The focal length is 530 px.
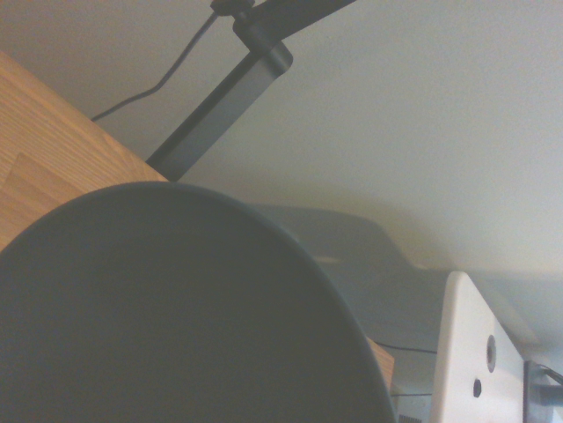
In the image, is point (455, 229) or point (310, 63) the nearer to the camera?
point (310, 63)

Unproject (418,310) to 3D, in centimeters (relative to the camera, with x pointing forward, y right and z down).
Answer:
(127.8, 33.3, 22.2)

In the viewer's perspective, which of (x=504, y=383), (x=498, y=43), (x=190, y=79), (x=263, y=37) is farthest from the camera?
(x=504, y=383)

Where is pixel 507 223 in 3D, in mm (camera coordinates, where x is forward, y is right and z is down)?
(857, 364, 9)

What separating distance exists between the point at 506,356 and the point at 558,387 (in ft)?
1.088

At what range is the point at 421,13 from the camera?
21.98 inches

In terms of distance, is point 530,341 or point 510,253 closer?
point 510,253

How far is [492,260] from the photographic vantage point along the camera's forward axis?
976mm

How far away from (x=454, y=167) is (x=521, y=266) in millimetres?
314

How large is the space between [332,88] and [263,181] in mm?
296

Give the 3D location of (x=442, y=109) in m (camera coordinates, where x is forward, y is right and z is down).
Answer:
(0.671, 0.205, -0.135)

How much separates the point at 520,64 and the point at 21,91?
504 millimetres

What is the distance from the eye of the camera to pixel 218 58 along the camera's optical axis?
2.252 ft

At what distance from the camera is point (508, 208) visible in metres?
0.820

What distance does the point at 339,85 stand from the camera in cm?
67.9

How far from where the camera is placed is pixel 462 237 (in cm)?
93.3

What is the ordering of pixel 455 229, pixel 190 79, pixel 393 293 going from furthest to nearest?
pixel 393 293 > pixel 455 229 > pixel 190 79

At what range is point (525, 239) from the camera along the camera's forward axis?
884mm

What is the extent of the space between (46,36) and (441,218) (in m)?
0.666

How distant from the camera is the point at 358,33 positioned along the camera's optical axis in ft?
1.967

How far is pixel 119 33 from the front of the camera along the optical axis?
70.0 centimetres

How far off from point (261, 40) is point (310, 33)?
0.220m
